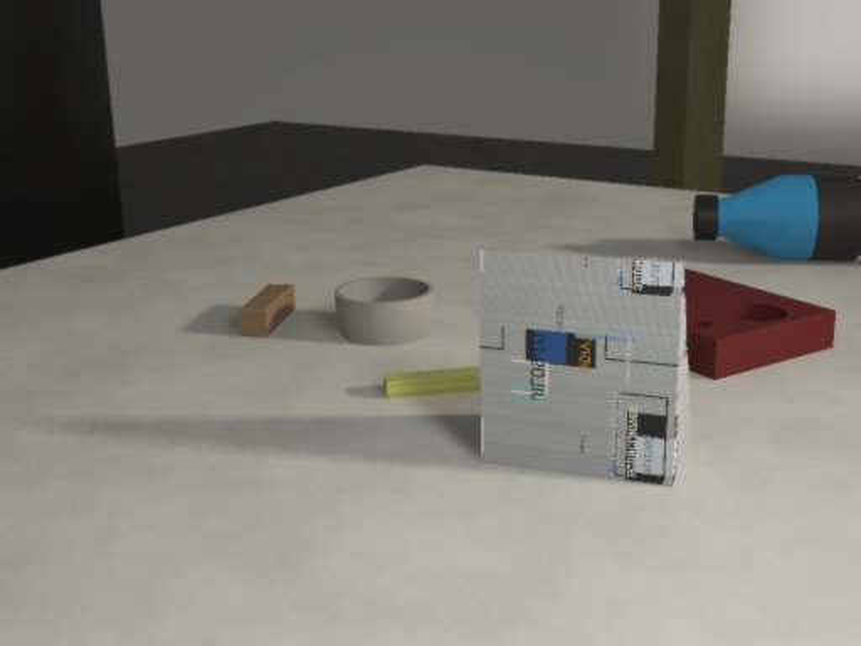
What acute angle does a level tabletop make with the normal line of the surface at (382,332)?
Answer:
roughly 7°
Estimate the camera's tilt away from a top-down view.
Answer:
roughly 73°
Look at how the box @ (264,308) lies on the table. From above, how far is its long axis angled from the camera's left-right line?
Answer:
roughly 80°
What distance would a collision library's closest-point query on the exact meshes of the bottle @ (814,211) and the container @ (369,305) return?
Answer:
roughly 21.4 cm
